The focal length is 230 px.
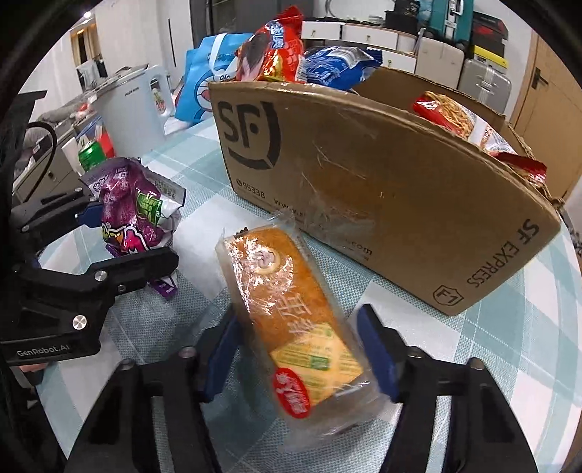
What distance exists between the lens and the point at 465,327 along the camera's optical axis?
11.0 centimetres

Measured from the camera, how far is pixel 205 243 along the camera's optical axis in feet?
0.530

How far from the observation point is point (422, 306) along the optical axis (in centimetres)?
12.4

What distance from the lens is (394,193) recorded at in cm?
9.2

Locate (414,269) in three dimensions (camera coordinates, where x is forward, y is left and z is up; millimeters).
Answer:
(114, -71, -18)

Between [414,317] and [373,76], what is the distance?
0.211 m

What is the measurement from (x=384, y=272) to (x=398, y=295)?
0.019m

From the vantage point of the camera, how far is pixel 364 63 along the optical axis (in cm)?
10.8

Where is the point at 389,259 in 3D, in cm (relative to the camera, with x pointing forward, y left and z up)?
(12.4, -5.8, -1.3)

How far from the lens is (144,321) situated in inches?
5.00

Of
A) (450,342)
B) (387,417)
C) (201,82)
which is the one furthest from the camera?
(201,82)

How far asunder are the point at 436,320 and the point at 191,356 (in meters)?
0.141

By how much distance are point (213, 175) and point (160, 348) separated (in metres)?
0.166

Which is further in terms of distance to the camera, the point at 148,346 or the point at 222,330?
the point at 148,346

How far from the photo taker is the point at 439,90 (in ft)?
0.440

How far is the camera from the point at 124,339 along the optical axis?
0.117 meters

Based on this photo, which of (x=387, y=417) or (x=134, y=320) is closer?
(x=387, y=417)

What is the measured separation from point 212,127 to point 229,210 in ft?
0.660

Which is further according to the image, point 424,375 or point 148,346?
point 148,346

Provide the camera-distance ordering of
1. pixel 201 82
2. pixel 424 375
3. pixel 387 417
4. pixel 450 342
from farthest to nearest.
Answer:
pixel 201 82 > pixel 450 342 > pixel 387 417 > pixel 424 375

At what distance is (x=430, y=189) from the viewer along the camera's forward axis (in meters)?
0.078

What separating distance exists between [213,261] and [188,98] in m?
0.497

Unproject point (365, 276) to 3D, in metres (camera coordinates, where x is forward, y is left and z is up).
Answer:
(0.140, -0.049, -0.026)
